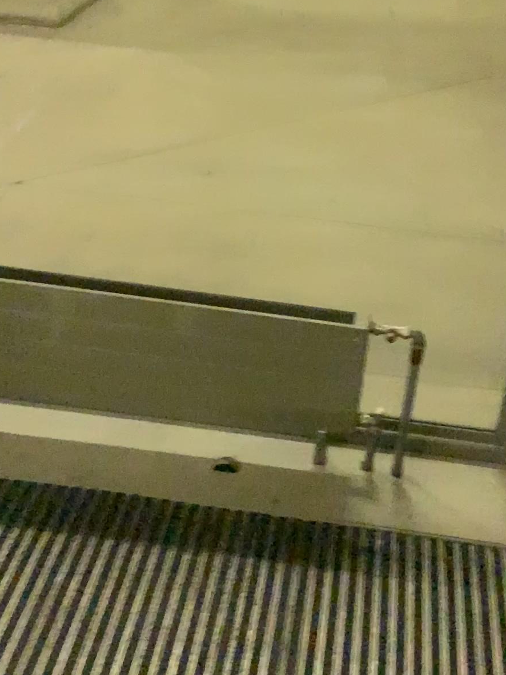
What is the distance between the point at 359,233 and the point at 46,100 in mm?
1653

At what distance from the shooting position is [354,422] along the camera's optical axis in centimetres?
206

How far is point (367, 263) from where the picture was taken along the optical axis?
2899mm

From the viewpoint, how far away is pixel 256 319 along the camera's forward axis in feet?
6.20

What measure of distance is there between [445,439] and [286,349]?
0.47m

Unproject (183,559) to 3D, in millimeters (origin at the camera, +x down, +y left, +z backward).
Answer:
(440, 137, -1849)

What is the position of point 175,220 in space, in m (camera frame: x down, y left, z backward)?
(-0.40, 0.26, -3.06)

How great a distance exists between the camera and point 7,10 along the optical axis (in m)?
4.77

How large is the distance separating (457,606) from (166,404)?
75cm

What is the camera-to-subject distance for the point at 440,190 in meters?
3.34

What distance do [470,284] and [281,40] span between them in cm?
241

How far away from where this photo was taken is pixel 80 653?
1.67m

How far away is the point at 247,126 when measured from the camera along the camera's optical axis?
12.3 ft

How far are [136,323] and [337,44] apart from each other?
3217mm

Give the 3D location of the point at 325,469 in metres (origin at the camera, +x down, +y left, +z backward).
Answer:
(0.30, -0.16, -2.07)

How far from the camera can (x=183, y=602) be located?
177cm

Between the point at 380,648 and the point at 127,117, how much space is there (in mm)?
2670

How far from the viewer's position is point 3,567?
1815 millimetres
